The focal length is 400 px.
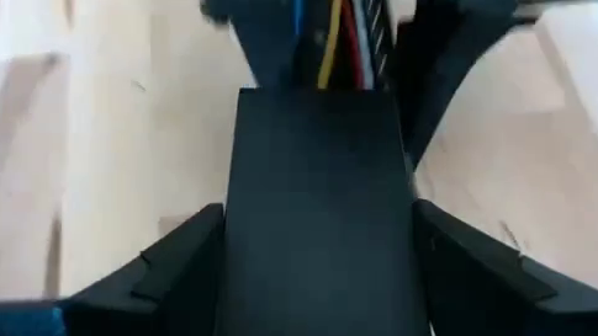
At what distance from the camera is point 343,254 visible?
9.8cm

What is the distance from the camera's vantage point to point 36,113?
20.7cm

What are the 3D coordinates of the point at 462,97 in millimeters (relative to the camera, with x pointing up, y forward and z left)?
(39, 222, -90)

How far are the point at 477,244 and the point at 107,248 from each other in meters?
0.160

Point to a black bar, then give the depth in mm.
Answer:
(318, 219), 103 mm

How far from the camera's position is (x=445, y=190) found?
0.655 ft

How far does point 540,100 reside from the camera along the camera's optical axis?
22.3cm

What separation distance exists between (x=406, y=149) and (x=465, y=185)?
50 millimetres

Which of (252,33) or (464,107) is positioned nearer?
(252,33)

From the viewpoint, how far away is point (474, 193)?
19.9 cm

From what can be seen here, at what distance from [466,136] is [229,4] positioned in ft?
0.467

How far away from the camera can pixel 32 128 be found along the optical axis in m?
0.203

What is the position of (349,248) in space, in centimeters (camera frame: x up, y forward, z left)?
(-2.0, 9.9, -1.2)

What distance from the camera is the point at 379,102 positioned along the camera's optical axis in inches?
4.88

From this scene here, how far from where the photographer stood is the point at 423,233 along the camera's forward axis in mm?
95

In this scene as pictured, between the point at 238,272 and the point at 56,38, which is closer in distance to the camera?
the point at 238,272

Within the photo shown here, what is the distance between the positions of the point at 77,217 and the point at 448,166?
7.19 inches

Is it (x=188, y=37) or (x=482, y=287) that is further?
(x=188, y=37)
